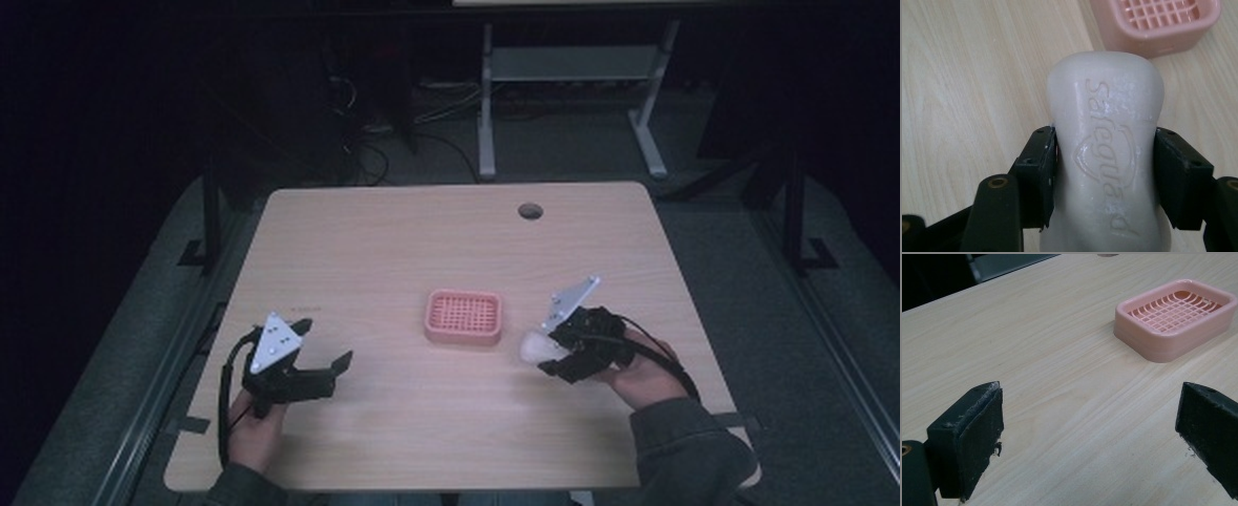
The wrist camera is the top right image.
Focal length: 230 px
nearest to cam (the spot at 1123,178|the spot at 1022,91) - the spot at 1123,178
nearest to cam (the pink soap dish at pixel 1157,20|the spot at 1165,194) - the spot at 1165,194
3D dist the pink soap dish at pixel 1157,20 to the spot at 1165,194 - 15.2 centimeters
